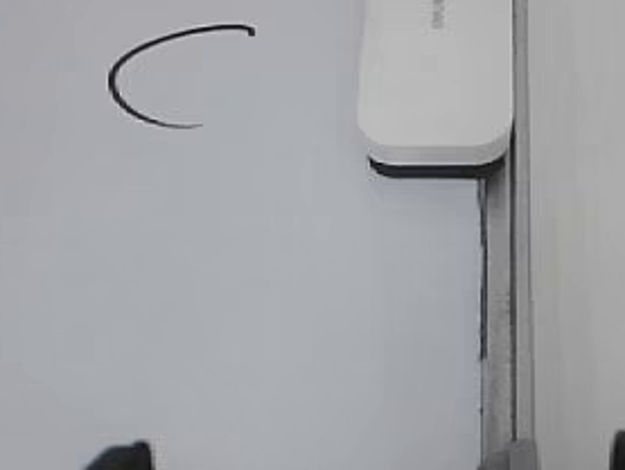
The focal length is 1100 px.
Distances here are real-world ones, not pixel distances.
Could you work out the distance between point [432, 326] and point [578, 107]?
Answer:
Around 13.4cm.
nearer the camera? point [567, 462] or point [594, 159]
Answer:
It's point [567, 462].
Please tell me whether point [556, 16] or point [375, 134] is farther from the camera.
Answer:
Point [556, 16] is further away.
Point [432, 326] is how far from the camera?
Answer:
It's about 38.9cm away.
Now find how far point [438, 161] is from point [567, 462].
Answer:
My estimate is 12.7cm.
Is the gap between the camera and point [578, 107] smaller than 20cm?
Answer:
No.
